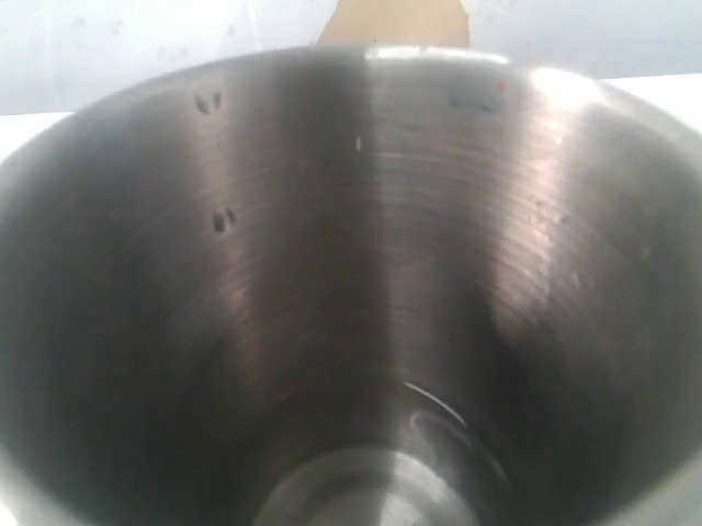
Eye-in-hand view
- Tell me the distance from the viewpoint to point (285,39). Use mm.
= 391
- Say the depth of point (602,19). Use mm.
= 393
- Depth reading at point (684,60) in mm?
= 416
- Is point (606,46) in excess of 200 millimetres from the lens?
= yes
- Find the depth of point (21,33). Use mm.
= 378
